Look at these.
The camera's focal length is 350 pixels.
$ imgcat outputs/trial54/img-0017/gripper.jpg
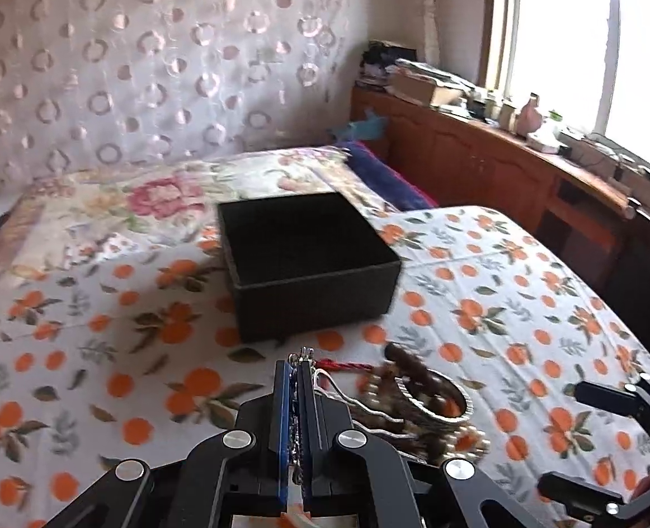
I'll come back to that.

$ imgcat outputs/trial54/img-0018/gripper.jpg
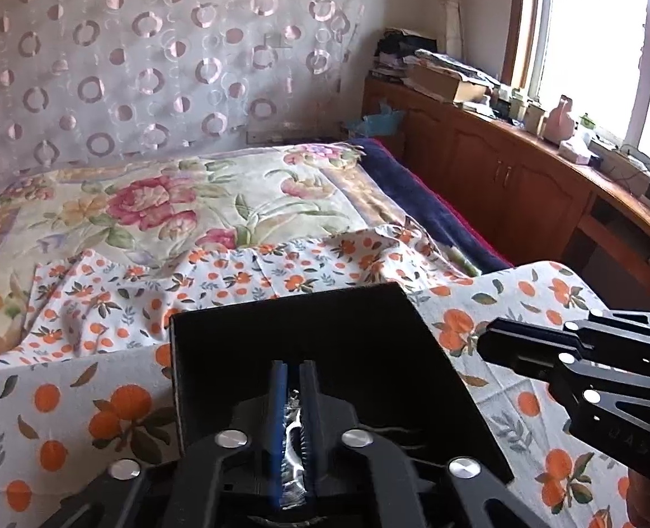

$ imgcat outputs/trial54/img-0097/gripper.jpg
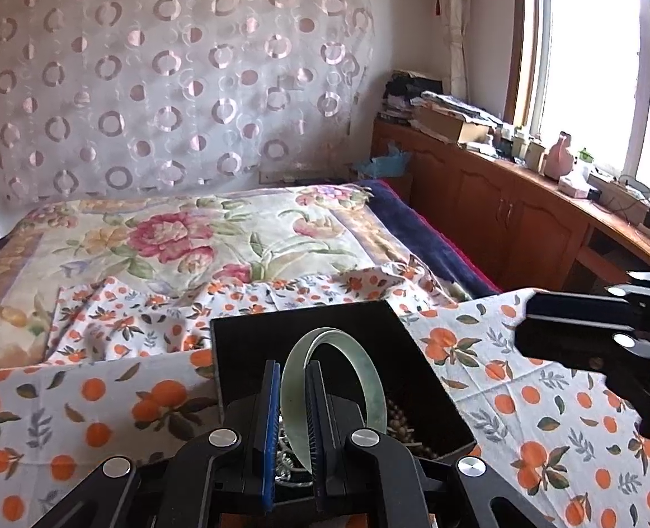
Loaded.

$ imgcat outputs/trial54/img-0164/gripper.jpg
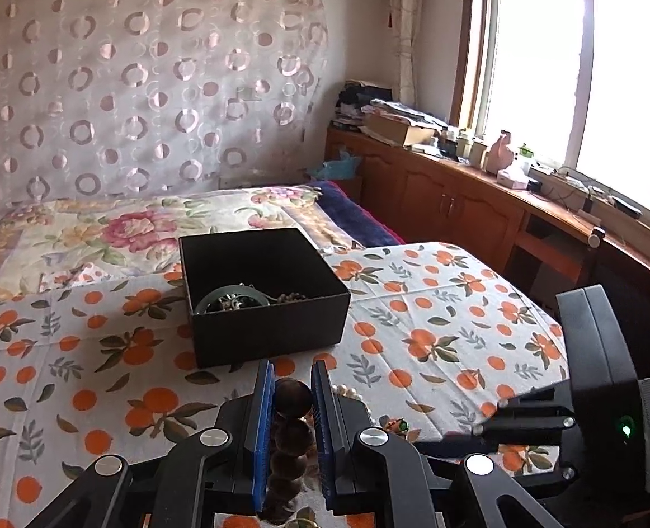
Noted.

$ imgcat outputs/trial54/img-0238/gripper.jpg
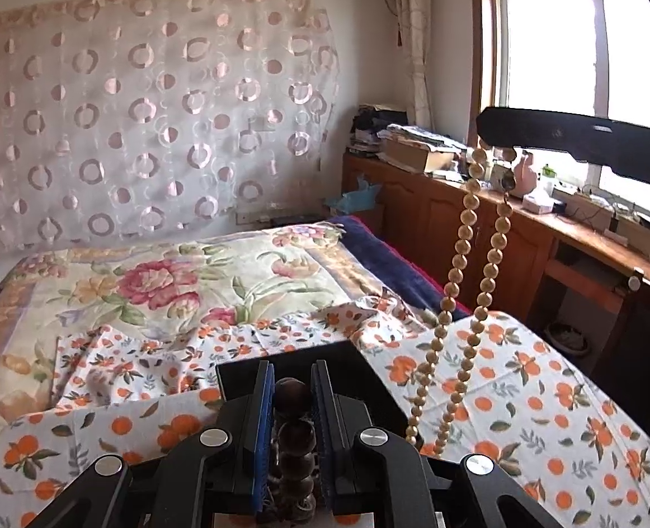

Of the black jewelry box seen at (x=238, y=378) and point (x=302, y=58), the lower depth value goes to the black jewelry box seen at (x=238, y=378).
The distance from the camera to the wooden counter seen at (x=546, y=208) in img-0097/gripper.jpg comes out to 116.4 centimetres.
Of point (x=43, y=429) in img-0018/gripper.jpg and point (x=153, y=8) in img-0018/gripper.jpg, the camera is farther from point (x=153, y=8) in img-0018/gripper.jpg.
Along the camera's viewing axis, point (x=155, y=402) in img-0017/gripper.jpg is 19.8 centimetres out.
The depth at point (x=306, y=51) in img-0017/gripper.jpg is 184.9 centimetres.
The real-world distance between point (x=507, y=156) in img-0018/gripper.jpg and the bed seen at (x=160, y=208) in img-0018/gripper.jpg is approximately 131.1 centimetres.
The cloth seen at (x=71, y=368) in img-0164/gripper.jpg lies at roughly 21.7 centimetres from the camera.
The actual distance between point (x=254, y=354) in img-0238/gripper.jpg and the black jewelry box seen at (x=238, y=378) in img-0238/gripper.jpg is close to 50.0 centimetres.
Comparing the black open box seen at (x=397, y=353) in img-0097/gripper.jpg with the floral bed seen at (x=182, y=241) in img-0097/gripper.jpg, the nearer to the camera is the black open box.
